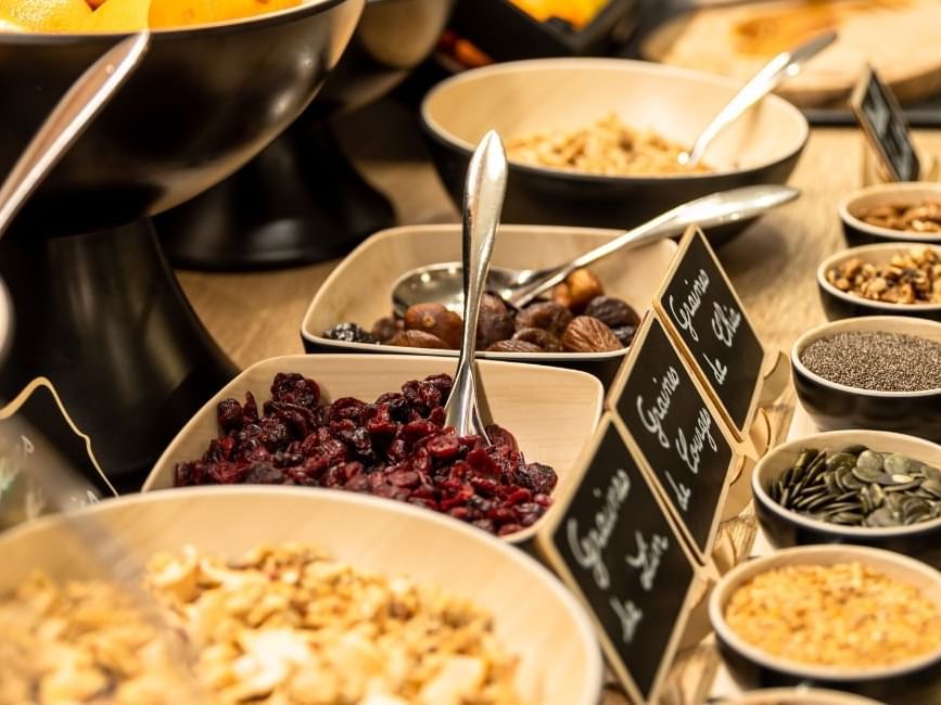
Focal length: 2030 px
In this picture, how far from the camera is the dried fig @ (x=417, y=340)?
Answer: 994 mm
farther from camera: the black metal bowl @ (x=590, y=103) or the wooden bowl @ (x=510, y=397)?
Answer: the black metal bowl
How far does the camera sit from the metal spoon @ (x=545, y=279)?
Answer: 1090 mm
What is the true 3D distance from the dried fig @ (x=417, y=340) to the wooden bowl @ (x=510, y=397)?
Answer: 82 mm
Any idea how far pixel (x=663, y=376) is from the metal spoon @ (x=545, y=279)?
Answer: 215 mm
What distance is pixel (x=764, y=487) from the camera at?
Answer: 880 mm
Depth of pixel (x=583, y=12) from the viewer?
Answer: 1425 mm
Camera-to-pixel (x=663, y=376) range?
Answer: 885 mm
